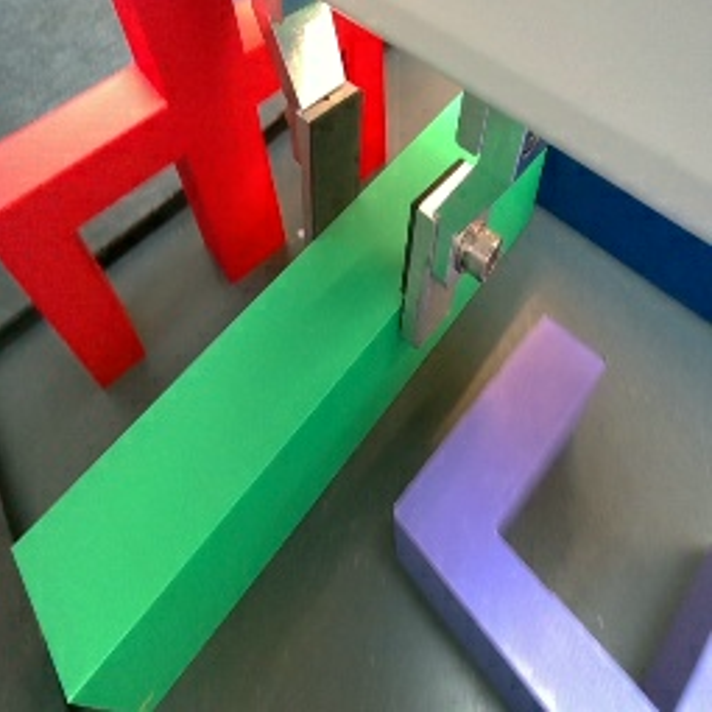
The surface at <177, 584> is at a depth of 0.117m.
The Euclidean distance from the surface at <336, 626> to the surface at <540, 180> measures 0.158m.
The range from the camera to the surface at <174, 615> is 0.122m.
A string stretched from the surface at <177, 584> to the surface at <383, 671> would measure 0.060m.
